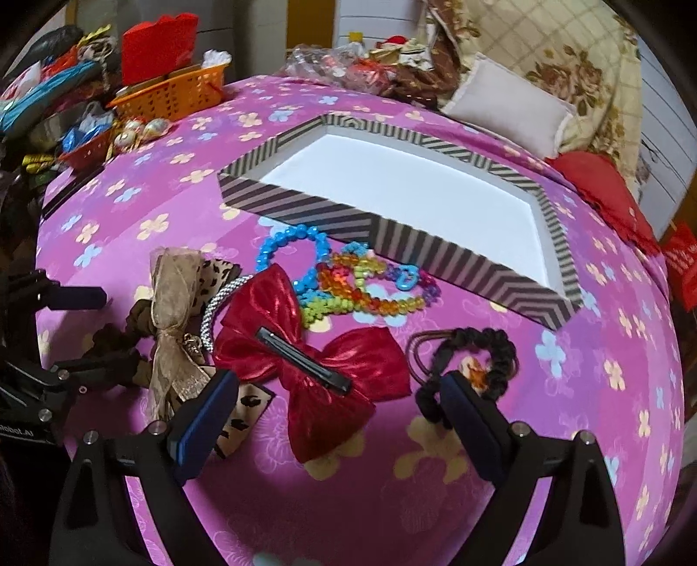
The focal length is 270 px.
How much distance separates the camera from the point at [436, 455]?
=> Looking through the camera, the point at [436, 455] is about 11.8 cm away.
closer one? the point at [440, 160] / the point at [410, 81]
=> For the point at [440, 160] versus the point at [410, 81], closer to the camera is the point at [440, 160].
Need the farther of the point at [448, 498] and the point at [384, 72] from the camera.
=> Of the point at [448, 498] and the point at [384, 72], the one with the larger depth is the point at [384, 72].
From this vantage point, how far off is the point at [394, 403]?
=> Along the camera's viewing axis, the point at [394, 403] is 13.5 cm out.
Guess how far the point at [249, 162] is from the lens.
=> The distance between the lens and the point at [249, 162] is 23.3 cm.
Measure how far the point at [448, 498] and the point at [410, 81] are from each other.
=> Measured point to point, the point at [448, 498] and the point at [410, 81] are 101.2 cm apart.
